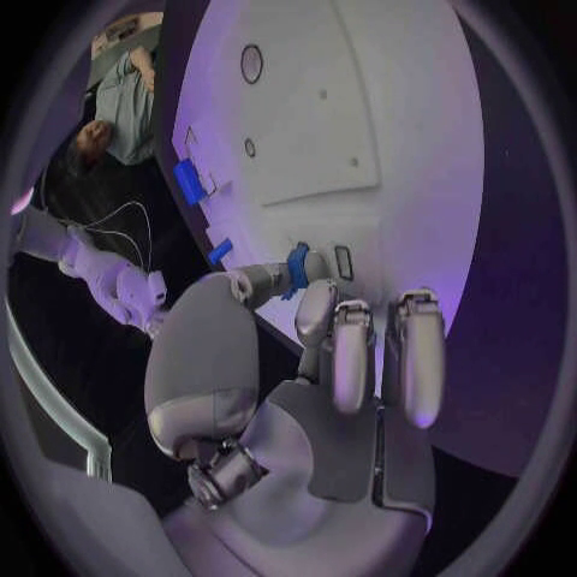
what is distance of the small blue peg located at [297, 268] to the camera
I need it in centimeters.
Approximately 12.2 cm.
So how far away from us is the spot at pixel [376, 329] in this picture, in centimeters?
Approximately 13.2 cm.
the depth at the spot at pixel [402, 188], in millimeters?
Approximately 63 mm.
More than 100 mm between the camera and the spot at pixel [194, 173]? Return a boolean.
True
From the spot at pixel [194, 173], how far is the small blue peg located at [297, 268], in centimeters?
Approximately 21.7 cm.
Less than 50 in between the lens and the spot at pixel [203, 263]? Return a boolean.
True
